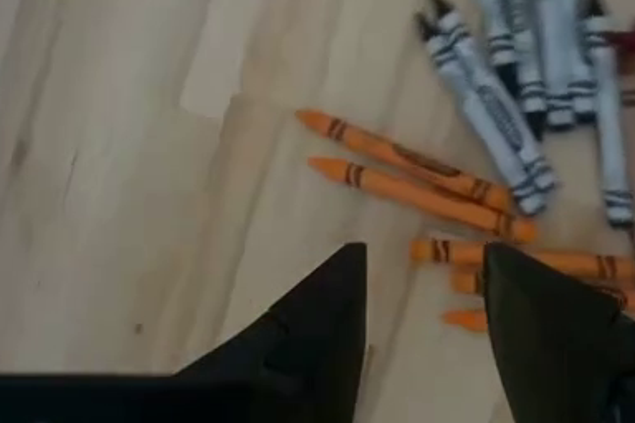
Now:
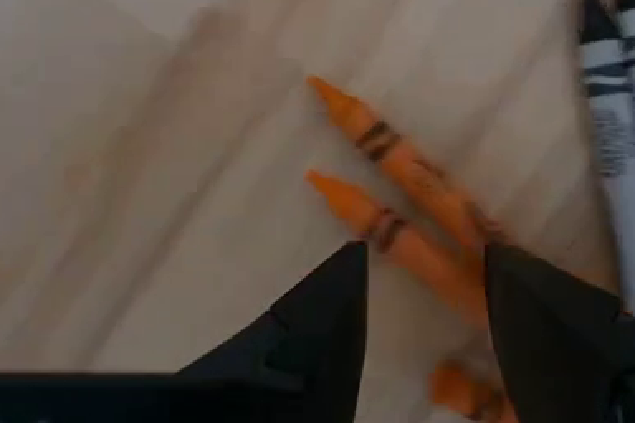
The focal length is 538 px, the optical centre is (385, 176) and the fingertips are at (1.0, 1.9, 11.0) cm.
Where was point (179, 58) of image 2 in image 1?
[225, 127]
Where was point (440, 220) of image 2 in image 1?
[382, 159]
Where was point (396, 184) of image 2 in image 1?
[354, 149]
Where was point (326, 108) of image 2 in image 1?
[306, 123]
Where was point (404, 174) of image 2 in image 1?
[356, 142]
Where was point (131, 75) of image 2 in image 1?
[203, 144]
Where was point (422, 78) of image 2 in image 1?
[351, 90]
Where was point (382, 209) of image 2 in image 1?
[349, 164]
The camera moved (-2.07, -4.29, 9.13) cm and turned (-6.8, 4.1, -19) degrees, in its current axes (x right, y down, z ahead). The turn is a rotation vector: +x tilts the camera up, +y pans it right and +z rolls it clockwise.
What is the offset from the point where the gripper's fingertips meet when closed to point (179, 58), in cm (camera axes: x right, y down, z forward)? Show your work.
Match in image 1: (225, 127)
Lens distortion: small
Without the rotation = (225, 127) rotated by (6.8, -4.1, 19) degrees = (215, 2)
Shift in y = 2 - 58 = -56 px
Pixels from centre = 2 - 176 = -174 px
Depth = (focal length * move down - pixels from centre * move ahead) / shift = (538 * (-4.29) - (-174) * 9.13) / (-56) = (-2308.02 - (-1588.62)) / (-56) = -719.4 / (-56) = 12.8 cm
Right of the camera = (x - centre x) * depth / focal length = (179 - 385) * 12.8 / 538 = -4.9 cm
Down from the camera = (y - centre y) * depth / focal length = (58 - 176) * 12.8 / 538 = -2.8 cm
Offset = (right, down, depth) - fingertips = (-4.9, -2.8, 12.8) - (1.0, 1.9, 11.0) = (-5.9, -4.7, 1.8) cm
Between the fingers? no
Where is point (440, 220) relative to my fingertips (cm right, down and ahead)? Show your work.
Match in image 1: (382, 159)
Lens distortion: small
Without the rotation = (382, 159) rotated by (6.8, -4.1, 19) degrees = (360, 89)
Shift in y = 89 - 220 = -131 px
Pixels from centre = 89 - 176 = -87 px
Depth = (focal length * move down - pixels from centre * move ahead) / shift = (538 * (-4.29) - (-87) * 9.13) / (-131) = (-2308.02 - (-794.31)) / (-131) = -1513.71 / (-131) = 11.6 cm
Right of the camera = (x - centre x) * depth / focal length = (440 - 385) * 11.6 / 538 = 1.2 cm
Down from the camera = (y - centre y) * depth / focal length = (220 - 176) * 11.6 / 538 = 0.9 cm
Offset = (right, down, depth) - fingertips = (1.2, 0.9, 11.6) - (1.0, 1.9, 11.0) = (0.2, -1.0, 0.6) cm
Between the fingers? maybe
